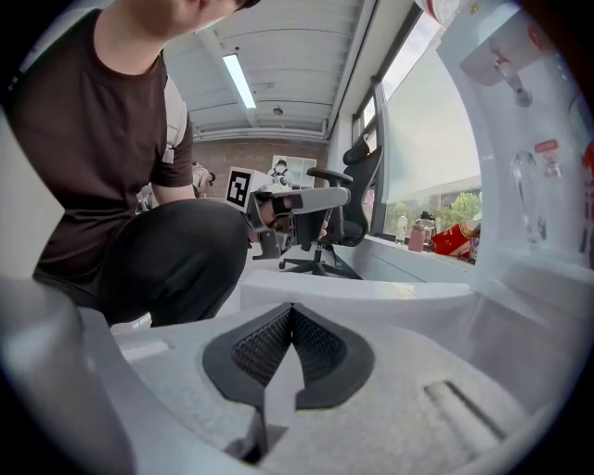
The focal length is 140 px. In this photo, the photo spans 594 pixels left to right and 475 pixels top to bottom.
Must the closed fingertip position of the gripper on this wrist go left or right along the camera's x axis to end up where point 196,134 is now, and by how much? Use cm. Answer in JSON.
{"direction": "left", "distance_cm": 274.3}

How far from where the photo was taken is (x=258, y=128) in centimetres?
287.6

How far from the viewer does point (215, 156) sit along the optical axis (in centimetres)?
324.3

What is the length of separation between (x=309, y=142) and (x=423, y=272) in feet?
11.81

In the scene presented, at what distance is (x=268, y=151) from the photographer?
3174 millimetres

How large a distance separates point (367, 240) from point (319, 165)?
2.73 metres

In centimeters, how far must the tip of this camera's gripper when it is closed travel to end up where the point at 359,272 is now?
108.7

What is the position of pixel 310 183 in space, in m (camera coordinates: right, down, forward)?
(0.347, -1.199, 3.138)

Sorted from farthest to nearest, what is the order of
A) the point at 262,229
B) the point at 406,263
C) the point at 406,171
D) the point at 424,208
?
the point at 406,171
the point at 424,208
the point at 406,263
the point at 262,229

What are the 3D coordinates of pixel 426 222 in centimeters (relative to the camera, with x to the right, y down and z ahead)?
(72.5, -7.0, 61.0)

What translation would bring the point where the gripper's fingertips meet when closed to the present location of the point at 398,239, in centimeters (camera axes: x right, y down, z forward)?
(73.8, -1.7, 75.9)

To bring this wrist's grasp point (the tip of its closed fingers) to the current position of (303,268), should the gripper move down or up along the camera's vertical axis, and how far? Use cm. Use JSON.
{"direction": "down", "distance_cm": 19.6}

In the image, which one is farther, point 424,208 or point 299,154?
point 299,154

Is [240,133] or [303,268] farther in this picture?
[240,133]

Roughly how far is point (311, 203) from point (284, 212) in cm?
4.3

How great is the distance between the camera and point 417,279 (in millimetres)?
478

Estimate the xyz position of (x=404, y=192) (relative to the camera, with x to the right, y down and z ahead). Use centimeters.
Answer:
(94.6, -36.8, 101.7)

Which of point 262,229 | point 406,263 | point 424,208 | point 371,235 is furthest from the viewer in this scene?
point 371,235

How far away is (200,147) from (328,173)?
4503 millimetres

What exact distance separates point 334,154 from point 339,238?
2.35 metres

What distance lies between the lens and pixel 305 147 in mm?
3112

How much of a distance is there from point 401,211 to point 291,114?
3078mm

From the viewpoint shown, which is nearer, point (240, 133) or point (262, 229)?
point (262, 229)

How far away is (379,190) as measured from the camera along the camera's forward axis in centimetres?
132.6

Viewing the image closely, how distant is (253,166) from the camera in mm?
3232

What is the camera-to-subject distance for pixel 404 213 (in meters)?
1.01

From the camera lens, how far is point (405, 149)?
3.143 ft
